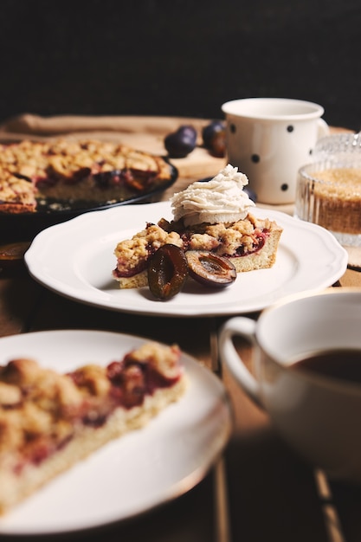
Question: What is the distance between the whole plum at (215, 138) and the plum half at (210, 268), measured point to point? Give it in cm.
Answer: 36.8

Question: The mug handle at (235, 358): how long? Give it in cm.
Answer: 4.5

Question: What length does the white ceramic plate at (95, 261) have? Give it in cm.
Answer: 20.7

Question: Between the baked crumble crust at (191, 240) and the plum half at (210, 268), who has larger size in reality?
Answer: baked crumble crust

Question: Is the width of the white mug with black polka dots above 14 centimetres?
Answer: no

Question: What's the depth of the mug handle at (235, 358) in this frame? Give it in cm.
Answer: 48.0

Question: What's the distance from my viewpoint to the plum half at (210, 268)? Give it in cm.
Answer: 63.4

